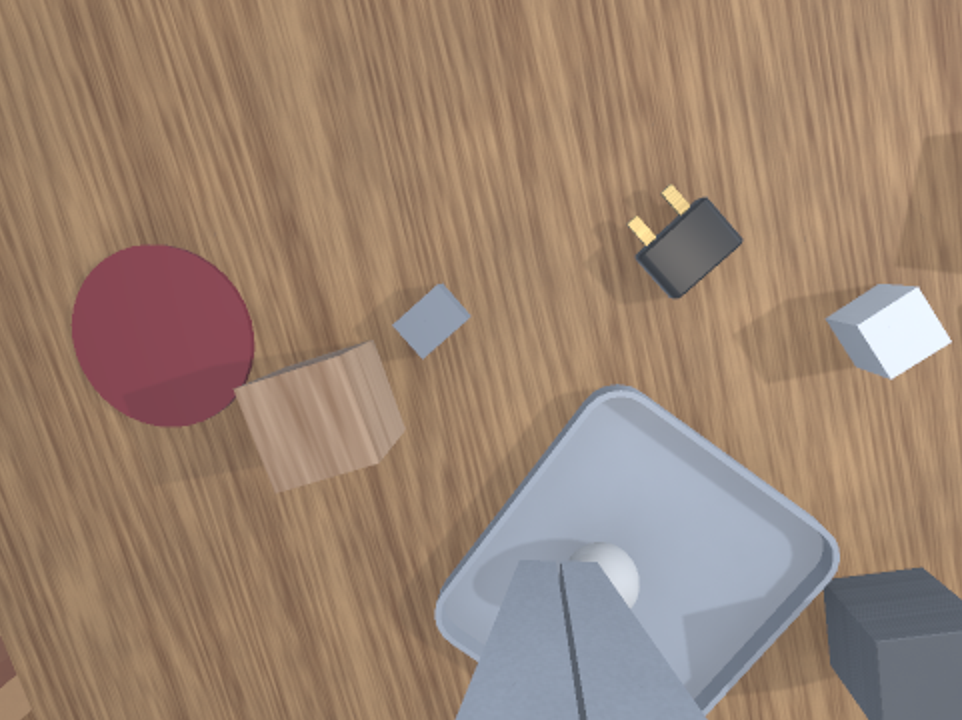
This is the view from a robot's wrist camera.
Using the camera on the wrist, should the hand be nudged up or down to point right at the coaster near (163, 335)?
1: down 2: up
2: up

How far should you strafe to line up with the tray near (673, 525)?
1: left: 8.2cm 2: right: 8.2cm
2: right: 8.2cm

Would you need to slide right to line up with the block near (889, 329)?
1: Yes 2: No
1: Yes

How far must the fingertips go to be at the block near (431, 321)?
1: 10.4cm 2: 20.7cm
2: 20.7cm

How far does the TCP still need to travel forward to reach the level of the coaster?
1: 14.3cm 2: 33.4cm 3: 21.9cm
3: 21.9cm

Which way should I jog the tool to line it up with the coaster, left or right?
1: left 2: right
1: left

